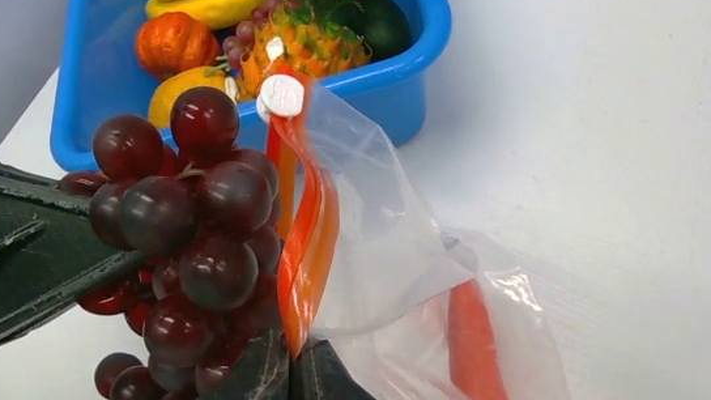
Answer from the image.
- Depth reading at the food at <175, 42>? In inches, please.
= 20.2
- 4 inches wide hole, the food at <175, 42> pass or not
= yes
- How far into the scene is the blue bin at <106, 88>, counting from the camera? In inches, please.
= 19.5
- From the food at <175, 42>, how far is the blue bin at <106, 88>? In inches, please.
= 3.0
